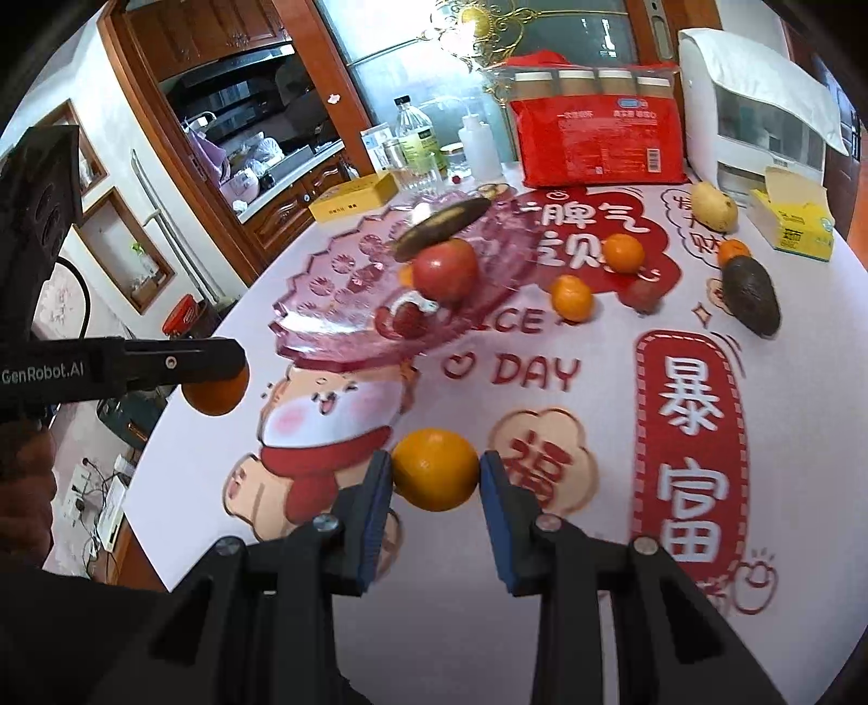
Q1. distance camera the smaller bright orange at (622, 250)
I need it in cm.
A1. 27.1 cm.

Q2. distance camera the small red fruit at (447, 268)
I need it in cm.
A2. 28.5 cm.

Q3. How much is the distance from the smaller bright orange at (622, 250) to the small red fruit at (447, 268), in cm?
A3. 17.4 cm.

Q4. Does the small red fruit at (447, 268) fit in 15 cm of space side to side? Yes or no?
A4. Yes.

